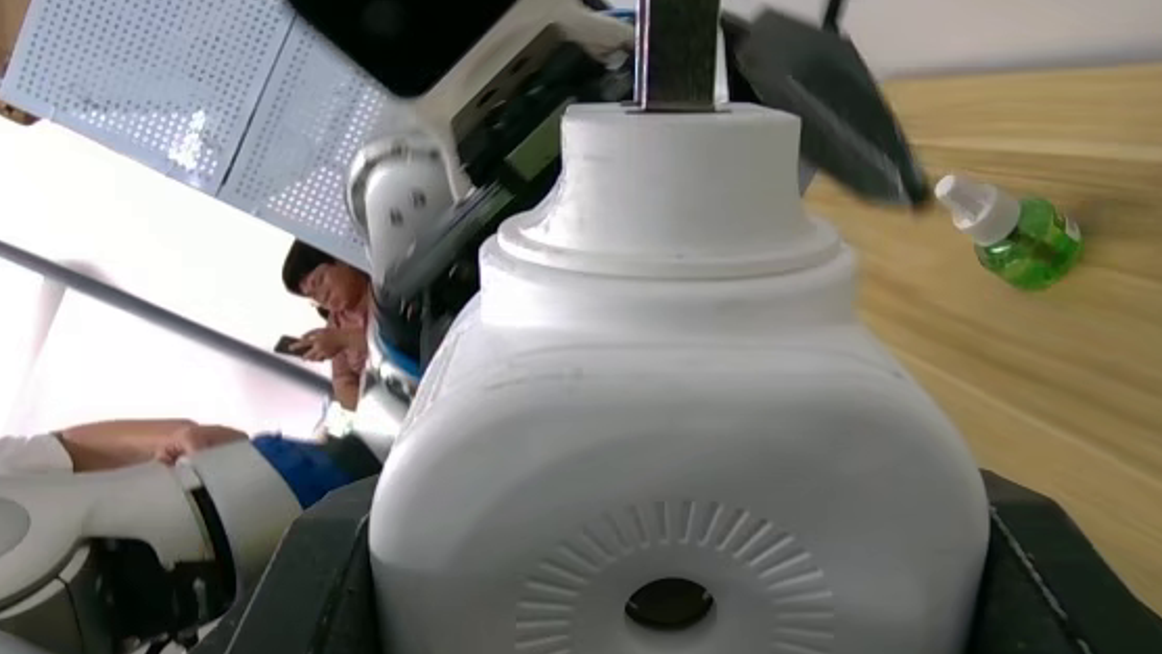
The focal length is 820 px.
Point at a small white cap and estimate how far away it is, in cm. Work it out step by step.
Location: (985, 212)
Edge pixels: (937, 185), (1012, 230)
Span in pixels = sqrt((1012 - 937)^2 + (230 - 185)^2) = 87 px
Real span: about 4.5 cm
Depth = focal length * real span / span in pixels = 820 * 4.5 / 87 = 42.4 cm
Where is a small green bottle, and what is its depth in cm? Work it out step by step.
Location: (1027, 243)
Edge pixels: (936, 185), (1068, 266)
Span in pixels = sqrt((1068 - 936)^2 + (266 - 185)^2) = 155 px
Real span: about 8.1 cm
Depth = focal length * real span / span in pixels = 820 * 8.1 / 155 = 42.9 cm
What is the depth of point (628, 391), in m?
0.07
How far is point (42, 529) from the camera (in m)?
0.27
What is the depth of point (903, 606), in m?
0.07
